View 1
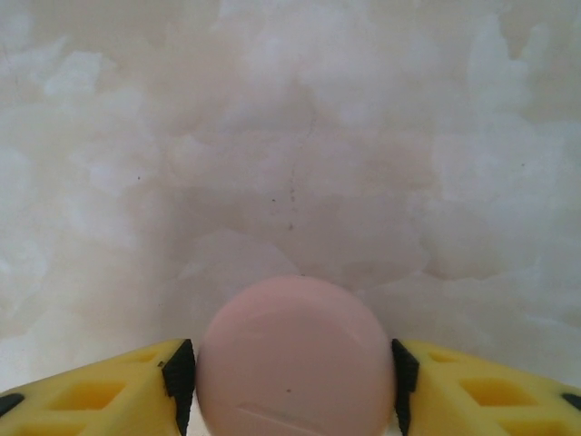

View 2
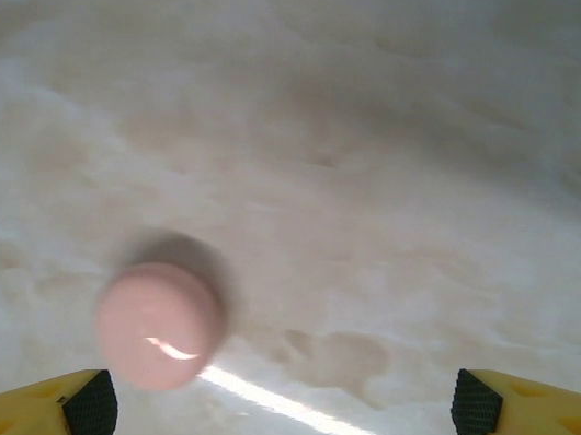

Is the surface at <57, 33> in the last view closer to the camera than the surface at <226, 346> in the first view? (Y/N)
N
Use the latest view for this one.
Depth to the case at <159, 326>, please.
16.2 cm
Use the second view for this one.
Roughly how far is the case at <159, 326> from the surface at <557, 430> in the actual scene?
13.3 cm
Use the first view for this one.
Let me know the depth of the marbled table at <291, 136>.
10.4 cm
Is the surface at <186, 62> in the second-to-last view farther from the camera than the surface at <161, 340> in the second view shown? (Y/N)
N
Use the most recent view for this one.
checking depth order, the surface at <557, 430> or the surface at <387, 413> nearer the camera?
the surface at <557, 430>
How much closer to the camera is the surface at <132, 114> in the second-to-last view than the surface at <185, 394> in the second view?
6.7 cm
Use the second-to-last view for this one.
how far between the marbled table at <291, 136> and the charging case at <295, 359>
6.1 cm
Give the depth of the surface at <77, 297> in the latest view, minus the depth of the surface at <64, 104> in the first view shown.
6.8 cm
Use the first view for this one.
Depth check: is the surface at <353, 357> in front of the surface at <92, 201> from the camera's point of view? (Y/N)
Y
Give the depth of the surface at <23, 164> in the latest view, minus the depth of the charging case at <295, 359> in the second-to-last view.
9.4 cm
